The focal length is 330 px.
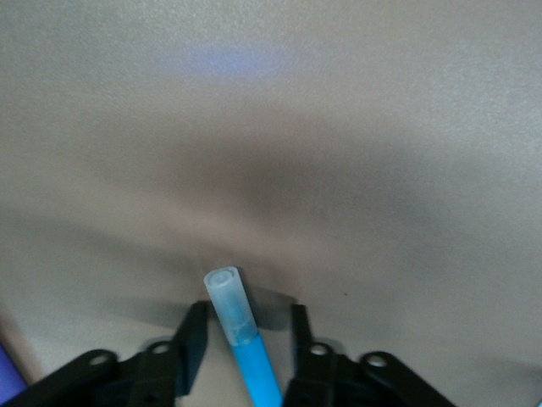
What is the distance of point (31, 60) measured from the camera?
4.45 inches

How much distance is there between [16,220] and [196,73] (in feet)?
0.316

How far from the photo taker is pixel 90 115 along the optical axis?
0.121m

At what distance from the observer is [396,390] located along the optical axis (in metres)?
0.095

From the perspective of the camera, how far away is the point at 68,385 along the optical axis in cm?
9.7

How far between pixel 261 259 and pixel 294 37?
90 millimetres

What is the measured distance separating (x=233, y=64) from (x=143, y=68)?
32 millimetres

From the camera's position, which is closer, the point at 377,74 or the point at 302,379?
the point at 302,379

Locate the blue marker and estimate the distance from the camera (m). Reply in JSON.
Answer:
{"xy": [240, 339], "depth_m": 0.151}

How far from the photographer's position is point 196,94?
120mm

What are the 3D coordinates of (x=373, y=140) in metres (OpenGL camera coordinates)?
(0.040, 0.025, -0.129)

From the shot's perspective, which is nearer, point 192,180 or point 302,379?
point 302,379

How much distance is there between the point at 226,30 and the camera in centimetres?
11.3

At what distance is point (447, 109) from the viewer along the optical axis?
126 millimetres

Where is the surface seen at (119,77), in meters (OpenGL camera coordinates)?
(-0.055, 0.045, -0.116)

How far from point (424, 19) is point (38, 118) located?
0.144m

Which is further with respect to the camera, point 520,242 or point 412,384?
point 520,242

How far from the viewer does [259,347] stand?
15.8 centimetres
